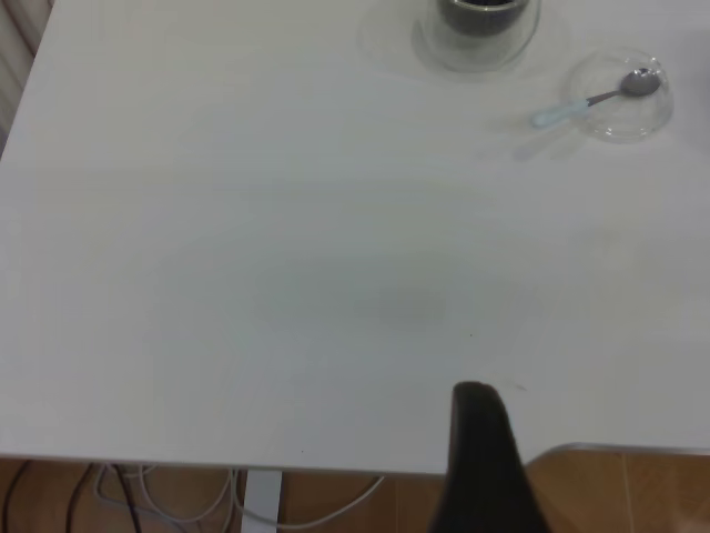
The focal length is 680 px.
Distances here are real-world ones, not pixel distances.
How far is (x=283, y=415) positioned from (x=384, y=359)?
0.080m

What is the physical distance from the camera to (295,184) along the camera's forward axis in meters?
0.541

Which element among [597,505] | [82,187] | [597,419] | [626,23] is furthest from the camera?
[597,505]

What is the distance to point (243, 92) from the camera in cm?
58.0

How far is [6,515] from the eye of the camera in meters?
1.374

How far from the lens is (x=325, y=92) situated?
0.581 metres

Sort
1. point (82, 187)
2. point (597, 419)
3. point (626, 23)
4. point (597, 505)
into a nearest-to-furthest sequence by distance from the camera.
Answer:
point (597, 419)
point (82, 187)
point (626, 23)
point (597, 505)

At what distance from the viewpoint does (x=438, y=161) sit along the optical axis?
1.804 feet

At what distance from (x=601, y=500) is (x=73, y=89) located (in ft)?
3.686

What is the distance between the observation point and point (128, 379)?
1.551ft

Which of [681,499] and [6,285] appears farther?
[681,499]

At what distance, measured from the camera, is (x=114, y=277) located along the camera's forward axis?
1.661ft

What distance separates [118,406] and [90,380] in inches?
1.13

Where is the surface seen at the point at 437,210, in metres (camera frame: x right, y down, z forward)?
(0.059, -0.050, 0.530)

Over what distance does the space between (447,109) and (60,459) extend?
39.5 cm

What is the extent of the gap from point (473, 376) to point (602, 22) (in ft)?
1.165

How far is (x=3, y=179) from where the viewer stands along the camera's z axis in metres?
0.543

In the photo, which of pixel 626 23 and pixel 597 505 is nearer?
pixel 626 23

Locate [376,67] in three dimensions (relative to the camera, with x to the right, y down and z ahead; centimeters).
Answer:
(1.2, -18.0, 59.2)

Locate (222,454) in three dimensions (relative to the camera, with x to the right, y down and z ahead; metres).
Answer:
(-0.092, 0.119, 0.451)

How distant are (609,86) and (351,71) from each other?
0.220 metres

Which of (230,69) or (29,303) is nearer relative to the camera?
(29,303)

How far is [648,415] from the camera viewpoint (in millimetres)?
460
